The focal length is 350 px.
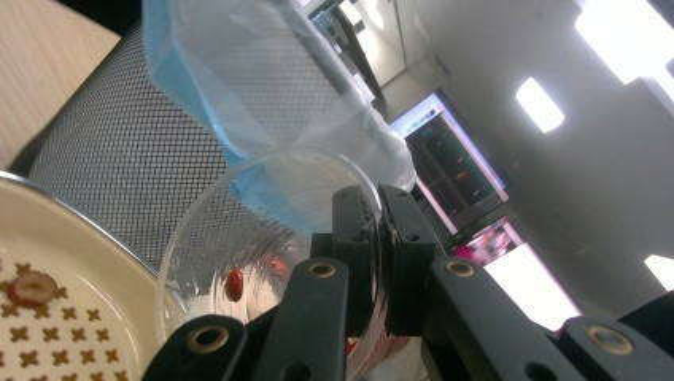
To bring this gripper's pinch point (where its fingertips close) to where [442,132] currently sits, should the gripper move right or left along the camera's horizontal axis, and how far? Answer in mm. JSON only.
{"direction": "right", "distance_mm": 540}

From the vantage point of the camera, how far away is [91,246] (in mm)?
168

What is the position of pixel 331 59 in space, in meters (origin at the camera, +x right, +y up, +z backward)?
(-0.002, 0.063, -0.167)

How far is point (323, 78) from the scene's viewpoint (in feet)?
0.554

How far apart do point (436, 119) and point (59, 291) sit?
1811mm

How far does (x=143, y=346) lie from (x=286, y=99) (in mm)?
146

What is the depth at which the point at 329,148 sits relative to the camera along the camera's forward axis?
18.1 cm

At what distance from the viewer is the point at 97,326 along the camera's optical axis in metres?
0.167

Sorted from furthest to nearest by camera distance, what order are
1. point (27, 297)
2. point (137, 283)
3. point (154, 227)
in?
1. point (154, 227)
2. point (137, 283)
3. point (27, 297)

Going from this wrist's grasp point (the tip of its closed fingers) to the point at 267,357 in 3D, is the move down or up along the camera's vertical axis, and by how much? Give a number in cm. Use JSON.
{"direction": "down", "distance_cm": 1.7}

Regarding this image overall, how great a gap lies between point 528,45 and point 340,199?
9.245ft

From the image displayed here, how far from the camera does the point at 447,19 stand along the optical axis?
9.892ft

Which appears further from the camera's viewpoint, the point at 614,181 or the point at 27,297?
the point at 614,181

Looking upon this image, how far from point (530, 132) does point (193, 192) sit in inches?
131.89

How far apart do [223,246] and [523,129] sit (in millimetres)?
3432

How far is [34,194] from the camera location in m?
0.152

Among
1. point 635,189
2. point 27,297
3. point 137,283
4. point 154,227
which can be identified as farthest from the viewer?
point 635,189

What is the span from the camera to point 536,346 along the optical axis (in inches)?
1.95

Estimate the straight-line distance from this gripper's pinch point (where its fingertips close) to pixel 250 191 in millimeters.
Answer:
78

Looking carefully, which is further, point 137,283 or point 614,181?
point 614,181

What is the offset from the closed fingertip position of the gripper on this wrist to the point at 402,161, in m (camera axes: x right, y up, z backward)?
(0.030, 0.023, -0.089)

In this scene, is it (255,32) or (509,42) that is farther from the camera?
(509,42)

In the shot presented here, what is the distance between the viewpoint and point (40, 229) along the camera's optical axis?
6.21 inches

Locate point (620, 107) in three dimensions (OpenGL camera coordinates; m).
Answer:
(1.699, 0.497, -2.049)

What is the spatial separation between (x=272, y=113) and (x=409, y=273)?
12.3 centimetres

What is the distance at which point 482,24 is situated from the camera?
264.8cm

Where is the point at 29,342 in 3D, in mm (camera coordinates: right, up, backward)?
(-126, -62, -141)
